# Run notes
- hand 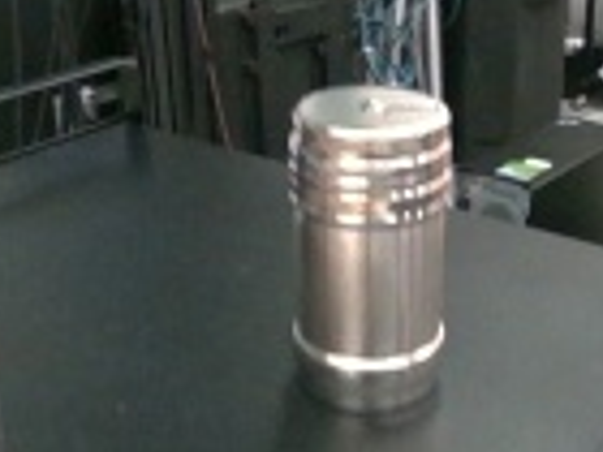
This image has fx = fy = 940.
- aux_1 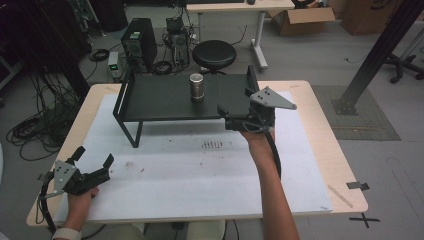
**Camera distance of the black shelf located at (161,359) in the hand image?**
28.1 centimetres.

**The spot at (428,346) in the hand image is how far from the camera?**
25.0 centimetres.

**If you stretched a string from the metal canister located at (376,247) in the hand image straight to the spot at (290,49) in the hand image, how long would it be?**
184.9 centimetres.

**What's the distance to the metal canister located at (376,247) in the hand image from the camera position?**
23.1 centimetres.

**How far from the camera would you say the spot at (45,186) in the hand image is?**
40.6 centimetres.

